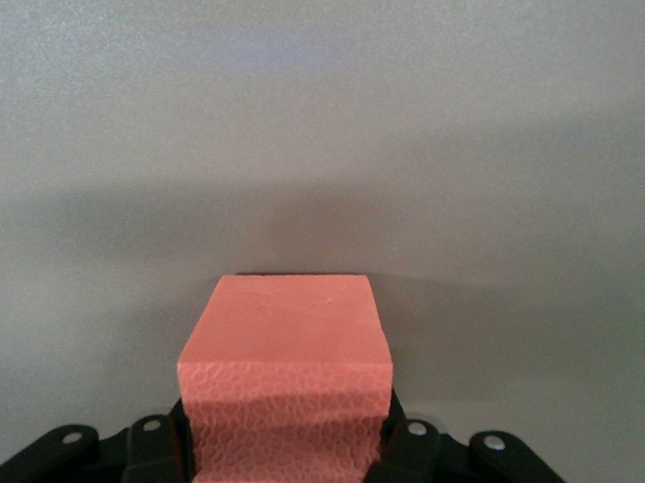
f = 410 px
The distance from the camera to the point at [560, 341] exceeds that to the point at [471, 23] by 4.3 cm.
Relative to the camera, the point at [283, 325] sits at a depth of 13.1 cm.
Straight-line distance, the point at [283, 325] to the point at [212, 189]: 6.1 cm.
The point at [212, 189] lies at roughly 15.7 cm from the camera.
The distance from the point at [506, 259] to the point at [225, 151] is 11.8 cm.
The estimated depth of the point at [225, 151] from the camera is 15.1 cm.
